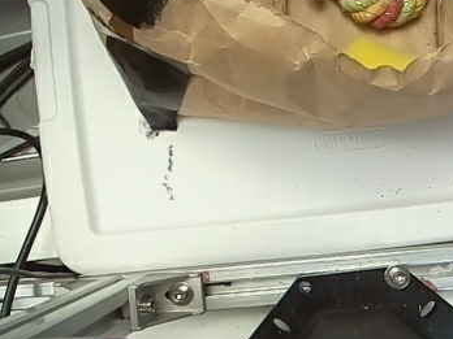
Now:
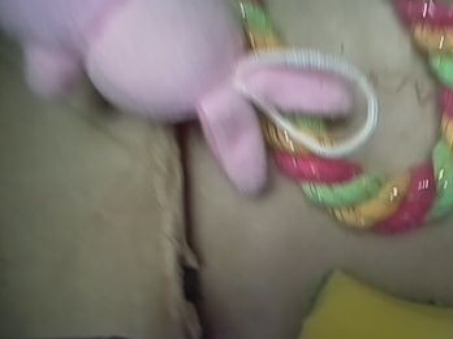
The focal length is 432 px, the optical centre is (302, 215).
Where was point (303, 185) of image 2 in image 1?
[341, 1]
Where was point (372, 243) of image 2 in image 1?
[373, 36]
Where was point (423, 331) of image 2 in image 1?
[394, 58]
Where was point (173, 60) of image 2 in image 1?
out of view
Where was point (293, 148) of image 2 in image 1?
out of view
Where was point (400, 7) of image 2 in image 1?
out of view
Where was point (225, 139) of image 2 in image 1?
out of view
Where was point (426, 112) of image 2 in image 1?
out of view
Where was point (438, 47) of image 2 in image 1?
out of view
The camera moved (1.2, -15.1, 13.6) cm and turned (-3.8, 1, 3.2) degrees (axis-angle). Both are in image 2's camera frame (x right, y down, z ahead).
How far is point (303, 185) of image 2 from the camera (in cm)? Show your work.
Match in image 1: (341, 1)
Lens distortion: small
With the camera's turn undone = (341, 1) rotated by (3.8, -1, -3.2) degrees = (321, -37)
Shift in y = -37 - 185 = -222 px
Pixels from centre = -37 - 215 = -252 px
Depth = (focal length × move down - pixels from centre × move ahead) / shift = (432 × (-15.1) - (-252) × 13.6) / (-222) = (-6523.2 - (-3427.2)) / (-222) = -3096 / (-222) = 13.9 cm
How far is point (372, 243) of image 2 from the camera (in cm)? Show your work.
Match in image 1: (373, 36)
Lens distortion: small
With the camera's turn undone = (373, 36) rotated by (3.8, -1, -3.2) degrees = (356, -2)
Shift in y = -2 - 243 = -245 px
Pixels from centre = -2 - 215 = -217 px
Depth = (focal length × move down - pixels from centre × move ahead) / shift = (432 × (-15.1) - (-217) × 13.6) / (-245) = (-6523.2 - (-2951.2)) / (-245) = -3572 / (-245) = 14.6 cm
